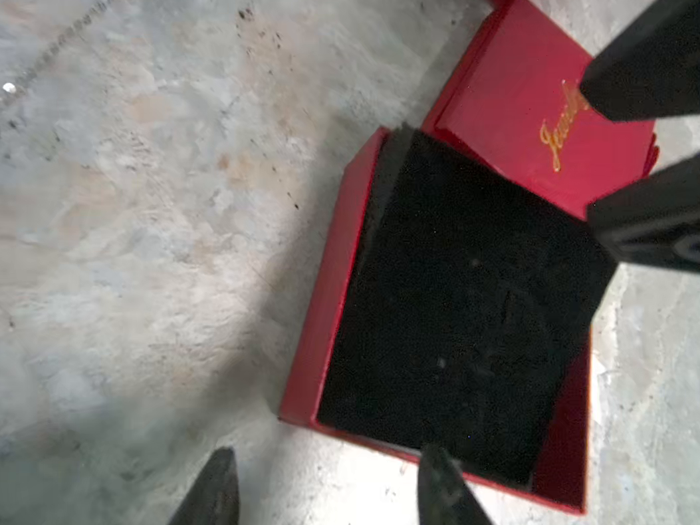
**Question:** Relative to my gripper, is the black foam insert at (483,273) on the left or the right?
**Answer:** right

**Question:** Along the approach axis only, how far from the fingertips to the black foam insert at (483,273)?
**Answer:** 4.3 centimeters

